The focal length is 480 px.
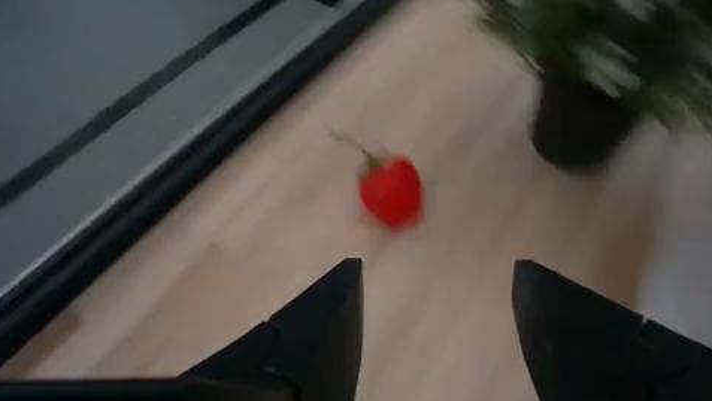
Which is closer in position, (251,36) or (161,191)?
(161,191)

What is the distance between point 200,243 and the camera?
0.308 m

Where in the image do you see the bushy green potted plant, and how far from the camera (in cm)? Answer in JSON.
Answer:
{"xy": [615, 32], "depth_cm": 20.7}

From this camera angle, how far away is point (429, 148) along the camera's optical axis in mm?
343

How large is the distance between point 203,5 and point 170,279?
1784 mm

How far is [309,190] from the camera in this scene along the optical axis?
0.327m

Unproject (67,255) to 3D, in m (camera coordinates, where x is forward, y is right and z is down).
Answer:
(0.289, -0.165, 0.032)

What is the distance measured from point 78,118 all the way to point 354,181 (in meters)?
1.492

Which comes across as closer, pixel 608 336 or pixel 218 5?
pixel 608 336

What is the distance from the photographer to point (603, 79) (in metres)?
0.219

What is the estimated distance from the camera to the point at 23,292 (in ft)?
0.912

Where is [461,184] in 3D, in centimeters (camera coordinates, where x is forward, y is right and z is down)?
(32.4, 7.2, -1.1)

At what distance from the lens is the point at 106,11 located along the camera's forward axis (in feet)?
6.008

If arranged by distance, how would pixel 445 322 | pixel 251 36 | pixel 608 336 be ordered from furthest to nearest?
1. pixel 251 36
2. pixel 445 322
3. pixel 608 336

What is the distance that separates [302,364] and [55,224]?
58.46 inches

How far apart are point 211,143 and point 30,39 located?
1821mm

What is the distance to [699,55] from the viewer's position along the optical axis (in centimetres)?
19.8

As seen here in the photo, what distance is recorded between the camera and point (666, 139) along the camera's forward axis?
0.339m
